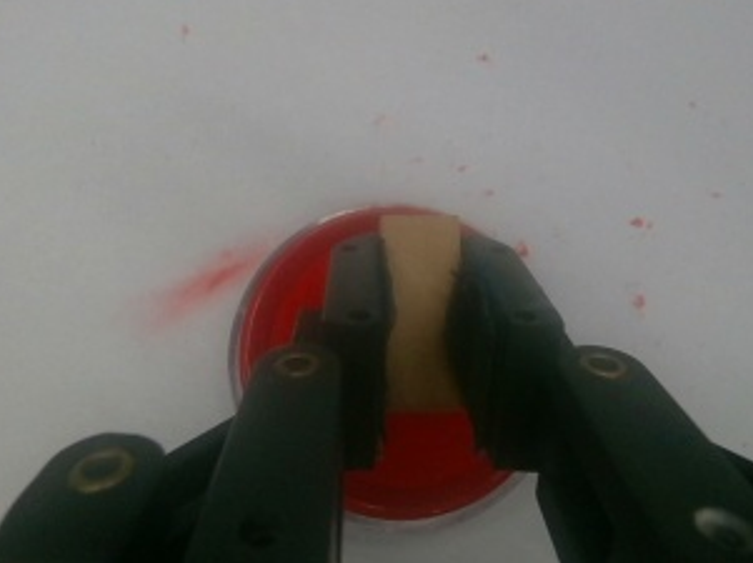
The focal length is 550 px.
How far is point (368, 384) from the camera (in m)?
0.079
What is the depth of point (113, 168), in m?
0.160
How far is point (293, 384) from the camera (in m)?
0.070
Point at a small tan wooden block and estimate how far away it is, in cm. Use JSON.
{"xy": [421, 236], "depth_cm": 10.8}
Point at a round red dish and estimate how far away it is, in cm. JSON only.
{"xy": [431, 476], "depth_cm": 12.2}
